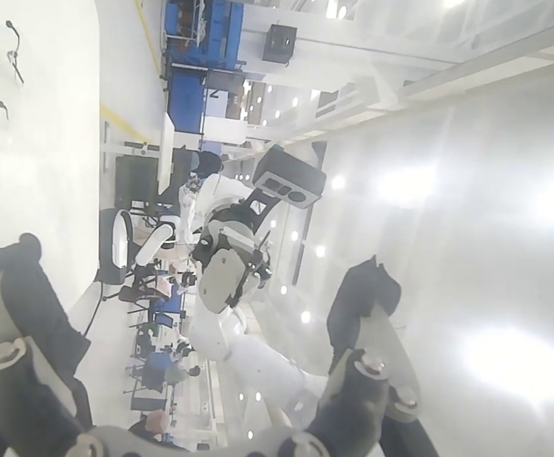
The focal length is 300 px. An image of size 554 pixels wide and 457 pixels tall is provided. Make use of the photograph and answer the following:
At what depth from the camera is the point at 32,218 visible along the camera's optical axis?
0.352 metres

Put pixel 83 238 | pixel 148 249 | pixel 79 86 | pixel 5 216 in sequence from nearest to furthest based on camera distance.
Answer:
pixel 5 216 → pixel 79 86 → pixel 83 238 → pixel 148 249

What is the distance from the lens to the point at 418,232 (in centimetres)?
797.4

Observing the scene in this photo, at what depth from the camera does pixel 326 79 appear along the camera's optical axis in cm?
786.9

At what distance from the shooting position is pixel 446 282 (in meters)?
7.248

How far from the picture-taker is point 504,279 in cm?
640.6

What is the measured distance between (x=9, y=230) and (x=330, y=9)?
8911mm

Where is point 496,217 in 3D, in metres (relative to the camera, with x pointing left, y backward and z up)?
(-3.761, -6.667, 0.110)

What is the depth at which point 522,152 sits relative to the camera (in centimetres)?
648.9

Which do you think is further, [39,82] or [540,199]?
[540,199]

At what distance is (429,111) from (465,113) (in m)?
0.799

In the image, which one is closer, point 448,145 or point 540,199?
point 540,199

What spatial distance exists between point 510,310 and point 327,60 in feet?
19.872

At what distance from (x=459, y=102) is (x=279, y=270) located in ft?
20.669

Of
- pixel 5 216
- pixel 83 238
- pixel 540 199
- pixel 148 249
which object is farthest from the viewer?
pixel 540 199

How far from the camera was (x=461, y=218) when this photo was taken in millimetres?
7196

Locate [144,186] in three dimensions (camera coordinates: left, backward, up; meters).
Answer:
(1.544, -3.202, 0.477)

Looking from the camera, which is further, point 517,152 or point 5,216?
point 517,152

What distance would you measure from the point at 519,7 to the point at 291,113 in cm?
456.4

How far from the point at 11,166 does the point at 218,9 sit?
6.971 m

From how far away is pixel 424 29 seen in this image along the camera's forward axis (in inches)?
304.50

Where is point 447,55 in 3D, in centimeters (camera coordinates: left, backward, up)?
(-330.7, -777.6, 352.2)

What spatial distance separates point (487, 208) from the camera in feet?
22.349
